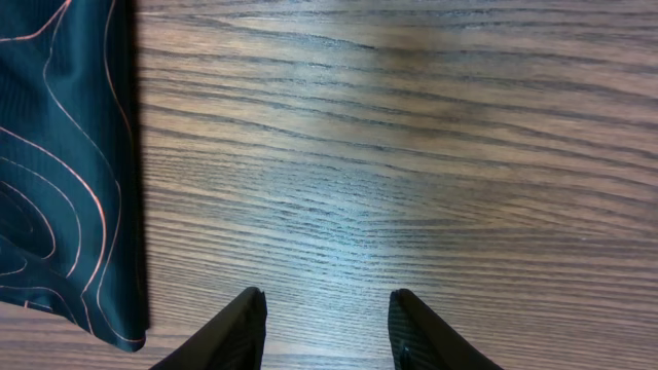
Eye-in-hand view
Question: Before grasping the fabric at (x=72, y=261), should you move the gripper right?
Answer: No

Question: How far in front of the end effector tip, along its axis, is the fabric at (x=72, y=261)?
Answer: About 5.9 centimetres

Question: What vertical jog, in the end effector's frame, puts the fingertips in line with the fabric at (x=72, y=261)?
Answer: Down: 3.1 centimetres

